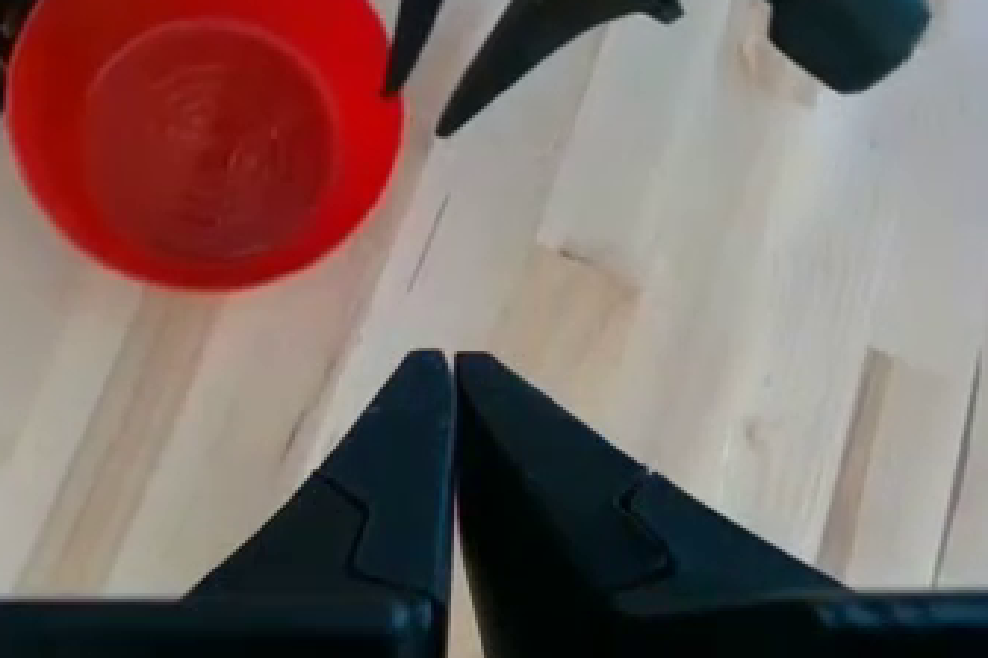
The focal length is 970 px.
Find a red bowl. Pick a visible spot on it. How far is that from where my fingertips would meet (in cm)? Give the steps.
Where the fingertips would meet: pixel (475, 404), depth ≈ 10.9 cm
Red bowl: pixel (204, 125), depth ≈ 33.2 cm
Forward = object depth − fingertip depth = 33.2 − 10.9 = 22.3 cm
Right of the fingertips ≈ -7.2 cm
Down from the fingertips ≈ -5.8 cm
Total distance = √(forward² + right² + down²) = √(22.3² + (-7.2)² + (-5.8)²) = 24.1 cm
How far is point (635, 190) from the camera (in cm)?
35.2
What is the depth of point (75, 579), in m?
0.295
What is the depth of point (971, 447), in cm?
34.9
